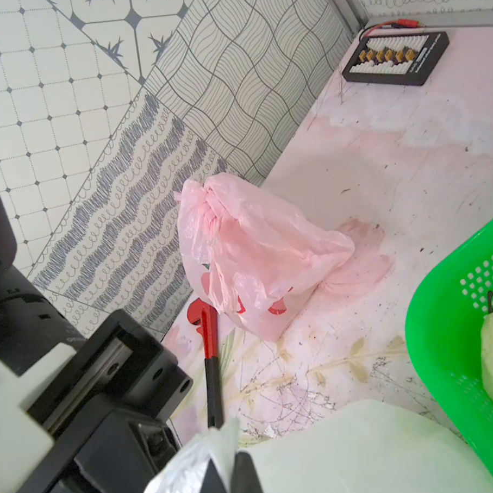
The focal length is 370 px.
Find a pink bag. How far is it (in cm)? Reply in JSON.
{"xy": [260, 255], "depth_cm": 43.3}
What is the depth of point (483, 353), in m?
0.305
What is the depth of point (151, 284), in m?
0.723
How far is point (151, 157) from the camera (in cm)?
61.7
